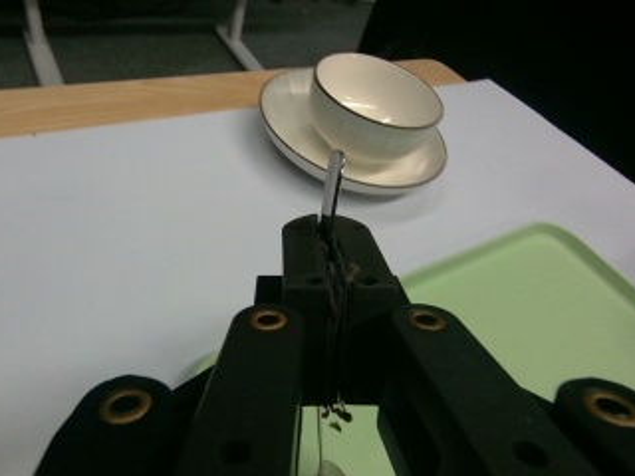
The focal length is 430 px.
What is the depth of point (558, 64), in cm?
103.0
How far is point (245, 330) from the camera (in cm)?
7.1
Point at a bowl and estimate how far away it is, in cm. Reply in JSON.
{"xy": [376, 106], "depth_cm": 41.1}
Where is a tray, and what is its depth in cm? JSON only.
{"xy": [560, 318], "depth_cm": 33.5}
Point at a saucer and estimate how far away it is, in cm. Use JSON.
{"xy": [413, 169], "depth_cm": 39.0}
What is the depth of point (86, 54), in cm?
156.8
